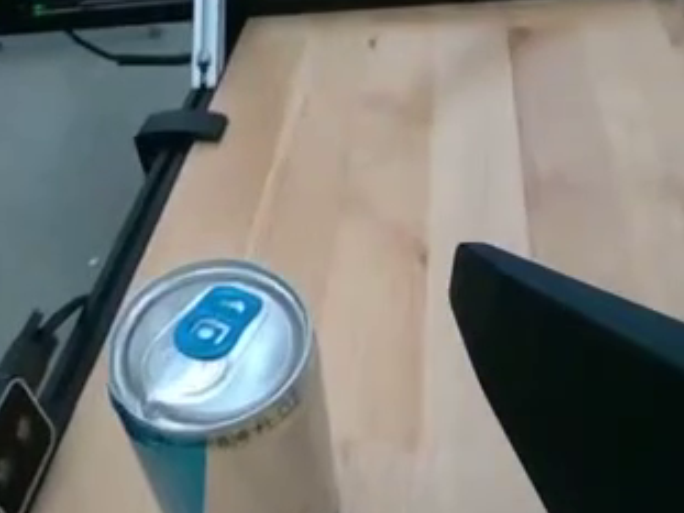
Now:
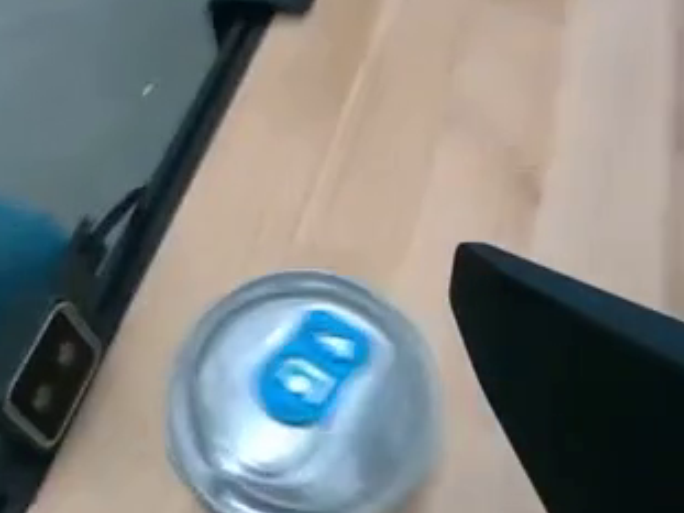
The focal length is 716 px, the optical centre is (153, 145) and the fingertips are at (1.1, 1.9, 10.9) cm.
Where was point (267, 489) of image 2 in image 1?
[191, 407]
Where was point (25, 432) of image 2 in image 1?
out of view
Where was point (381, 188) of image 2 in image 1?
[295, 268]
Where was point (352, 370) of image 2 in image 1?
[248, 320]
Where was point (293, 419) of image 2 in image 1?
[207, 355]
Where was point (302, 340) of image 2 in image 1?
[208, 305]
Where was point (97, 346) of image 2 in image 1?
[52, 429]
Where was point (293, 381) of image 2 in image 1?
[203, 333]
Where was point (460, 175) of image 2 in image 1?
[360, 248]
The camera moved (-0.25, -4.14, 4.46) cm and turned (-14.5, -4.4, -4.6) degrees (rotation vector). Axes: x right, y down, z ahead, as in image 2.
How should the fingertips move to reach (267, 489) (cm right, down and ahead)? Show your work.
In image 1: (191, 407)
Lens distortion: small
Without the rotation = (191, 407) rotated by (14.5, 4.4, 4.6) degrees = (230, 220)
Shift in y = 220 − 489 = -269 px
Pixels from centre = 220 − 145 = 75 px
Depth = (focal length × move down − pixels from centre × move ahead) / shift = (716 × (-4.14) − 75 × 4.46) / (-269) = (-2964.24 − 334.5) / (-269) = -3298.74 / (-269) = 12.3 cm
Right of the camera = (x − centre x) × depth / focal length = (267 − 153) × 12.3 / 716 = 2.0 cm
Down from the camera = (y − centre y) × depth / focal length = (489 − 145) × 12.3 / 716 = 5.9 cm
From the fingertips = (right, down, depth) − fingertips = (2.0, 5.9, 12.3) − (1.1, 1.9, 10.9) = (0.9, 4.0, 1.4) cm
Between the fingers? no
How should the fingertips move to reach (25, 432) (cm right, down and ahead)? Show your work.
In image 1: out of view, so can't triangulate
Estimated depth ≈ 24.9 cm
Right of the camera = (x − centre x) × depth / focal length = (25 − 153) × 24.9 / 716 = -4.5 cm
Down from the camera = (y − centre y) × depth / focal length = (432 − 145) × 24.9 / 716 = 10.0 cm
From the fingertips = (right, down, depth) − fingertips = (-4.5, 10.0, 24.9) − (1.1, 1.9, 10.9) = (-5.6, 8.1, 14.0) cm
Between the fingers? no
